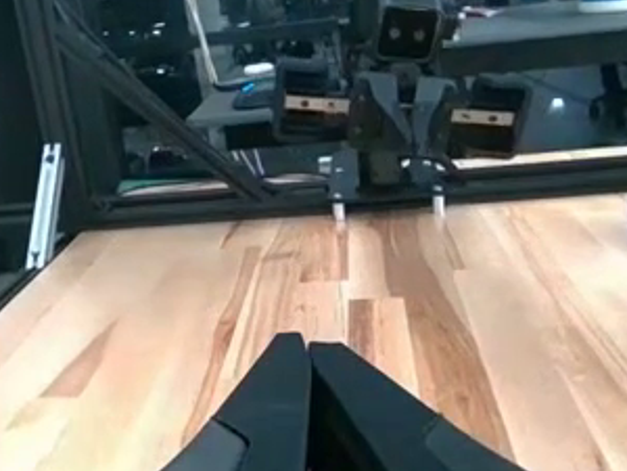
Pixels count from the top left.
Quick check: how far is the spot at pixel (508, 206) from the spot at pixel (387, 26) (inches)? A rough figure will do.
Approx. 11 in.
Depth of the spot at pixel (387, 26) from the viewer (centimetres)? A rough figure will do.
Approx. 51 cm.
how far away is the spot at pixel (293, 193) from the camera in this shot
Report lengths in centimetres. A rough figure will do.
Approx. 78 cm.
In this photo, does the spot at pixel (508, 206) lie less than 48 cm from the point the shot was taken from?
Nope.
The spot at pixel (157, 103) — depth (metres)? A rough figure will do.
Approx. 0.73 m.
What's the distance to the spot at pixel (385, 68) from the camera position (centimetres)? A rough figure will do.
Approx. 52 cm.
